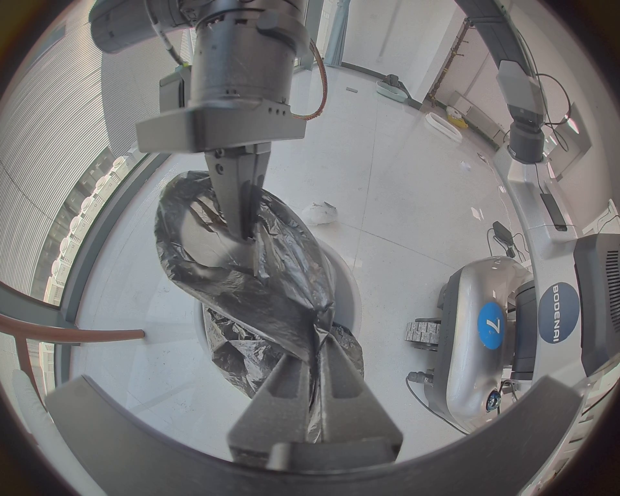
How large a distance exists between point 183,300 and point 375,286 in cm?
56.4

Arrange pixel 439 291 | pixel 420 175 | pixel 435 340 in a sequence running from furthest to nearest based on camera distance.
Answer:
1. pixel 420 175
2. pixel 439 291
3. pixel 435 340

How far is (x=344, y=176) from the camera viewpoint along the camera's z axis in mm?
653

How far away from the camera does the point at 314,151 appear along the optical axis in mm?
690

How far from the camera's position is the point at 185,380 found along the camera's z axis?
1.013 feet

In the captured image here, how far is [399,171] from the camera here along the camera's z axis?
2.413 feet

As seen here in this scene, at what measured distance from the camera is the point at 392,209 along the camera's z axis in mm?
622

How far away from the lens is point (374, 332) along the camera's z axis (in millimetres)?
432

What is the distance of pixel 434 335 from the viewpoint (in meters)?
0.330

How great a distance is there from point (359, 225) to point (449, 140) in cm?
160.1

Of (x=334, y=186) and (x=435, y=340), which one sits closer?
(x=435, y=340)

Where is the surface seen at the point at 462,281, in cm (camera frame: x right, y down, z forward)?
(36.0, 7.7, 30.4)

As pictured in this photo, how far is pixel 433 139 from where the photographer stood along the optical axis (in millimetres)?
1029

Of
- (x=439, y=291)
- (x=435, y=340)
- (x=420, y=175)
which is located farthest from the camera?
(x=420, y=175)

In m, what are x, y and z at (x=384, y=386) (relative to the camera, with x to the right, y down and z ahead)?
(0.212, 0.388, 0.367)

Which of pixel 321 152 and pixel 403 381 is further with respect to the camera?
pixel 321 152

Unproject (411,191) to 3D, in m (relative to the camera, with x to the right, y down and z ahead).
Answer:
(0.479, -0.271, 0.691)

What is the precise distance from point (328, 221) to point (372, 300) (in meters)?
0.272

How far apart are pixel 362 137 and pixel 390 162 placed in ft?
0.732

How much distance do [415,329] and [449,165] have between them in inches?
47.10

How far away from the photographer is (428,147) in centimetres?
94.1

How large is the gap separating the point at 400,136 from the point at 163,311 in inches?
58.75
